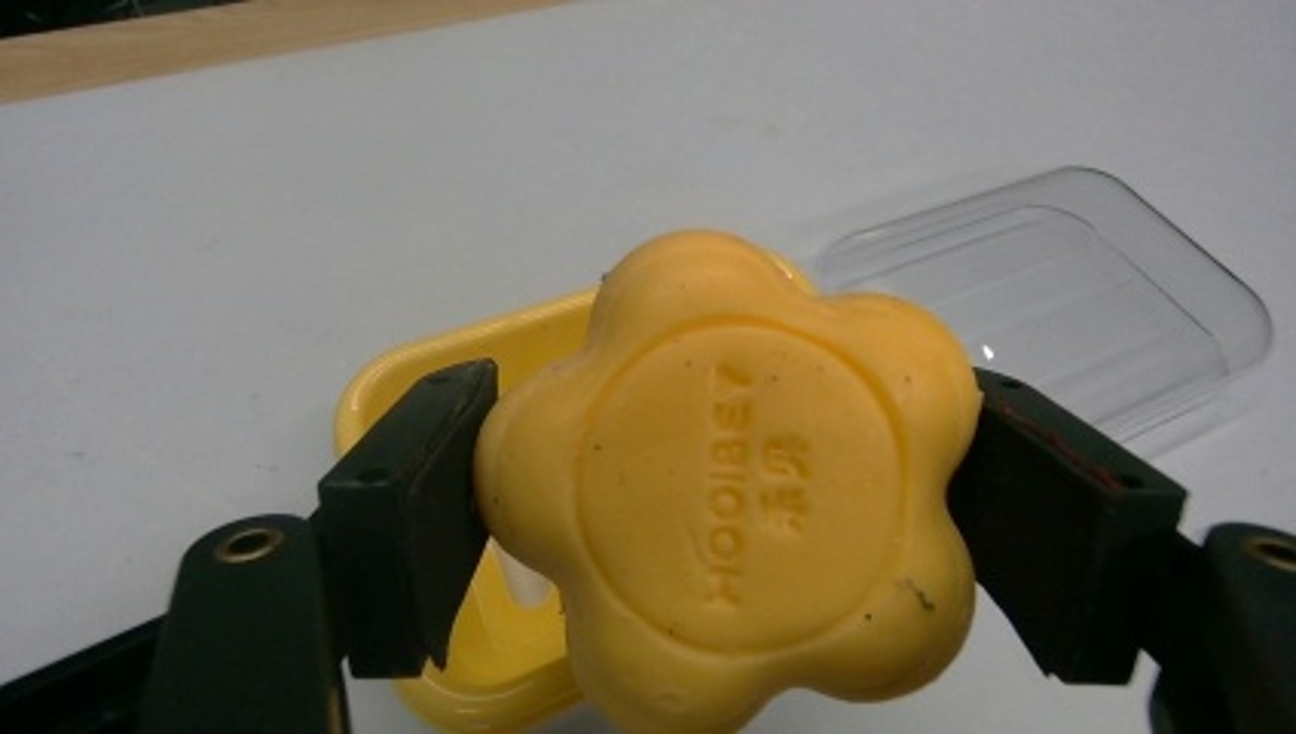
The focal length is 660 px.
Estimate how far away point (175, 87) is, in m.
0.272
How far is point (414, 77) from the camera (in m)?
0.284
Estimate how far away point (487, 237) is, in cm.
23.6
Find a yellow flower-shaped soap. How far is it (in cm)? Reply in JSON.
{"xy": [716, 463], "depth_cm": 6.9}
